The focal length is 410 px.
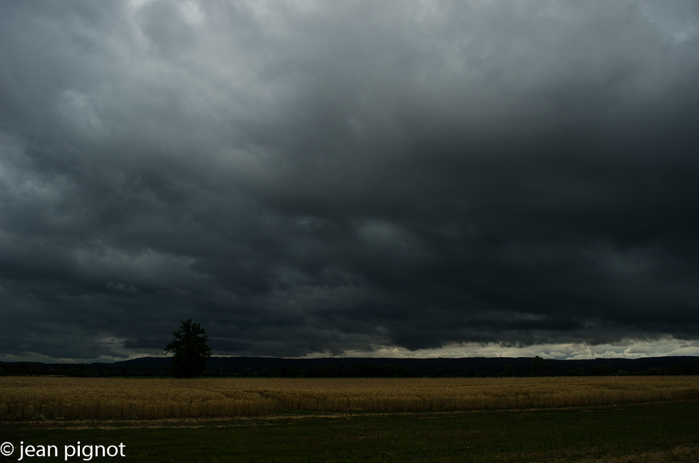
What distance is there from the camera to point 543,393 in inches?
1718

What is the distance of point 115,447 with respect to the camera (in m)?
17.8

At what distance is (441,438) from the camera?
2028 centimetres

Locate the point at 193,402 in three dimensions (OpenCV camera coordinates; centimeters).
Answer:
(-1190, 1304, 3105)

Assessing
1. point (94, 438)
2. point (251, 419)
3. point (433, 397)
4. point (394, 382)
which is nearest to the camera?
point (94, 438)

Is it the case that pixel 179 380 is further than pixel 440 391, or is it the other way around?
pixel 179 380

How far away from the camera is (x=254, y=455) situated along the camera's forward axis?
16562 mm

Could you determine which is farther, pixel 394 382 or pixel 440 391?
pixel 394 382

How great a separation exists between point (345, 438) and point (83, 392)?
85.9 feet

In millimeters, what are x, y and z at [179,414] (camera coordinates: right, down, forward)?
(-12232, 13115, 29234)

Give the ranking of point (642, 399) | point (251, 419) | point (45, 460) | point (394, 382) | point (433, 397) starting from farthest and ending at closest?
point (394, 382), point (642, 399), point (433, 397), point (251, 419), point (45, 460)

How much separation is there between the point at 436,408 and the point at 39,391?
33440 millimetres

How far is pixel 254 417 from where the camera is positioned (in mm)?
30281

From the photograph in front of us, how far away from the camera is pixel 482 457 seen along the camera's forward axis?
1622 centimetres

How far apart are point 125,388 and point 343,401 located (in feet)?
72.4

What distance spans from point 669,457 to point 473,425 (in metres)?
11.1

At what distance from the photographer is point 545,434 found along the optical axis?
831 inches

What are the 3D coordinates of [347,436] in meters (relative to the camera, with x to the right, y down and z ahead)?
(-0.09, 10.74, 21.38)

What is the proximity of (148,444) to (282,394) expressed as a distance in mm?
22089

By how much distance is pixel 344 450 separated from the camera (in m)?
17.7

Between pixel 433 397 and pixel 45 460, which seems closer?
pixel 45 460

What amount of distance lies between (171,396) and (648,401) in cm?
4980

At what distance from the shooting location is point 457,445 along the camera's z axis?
60.5 ft
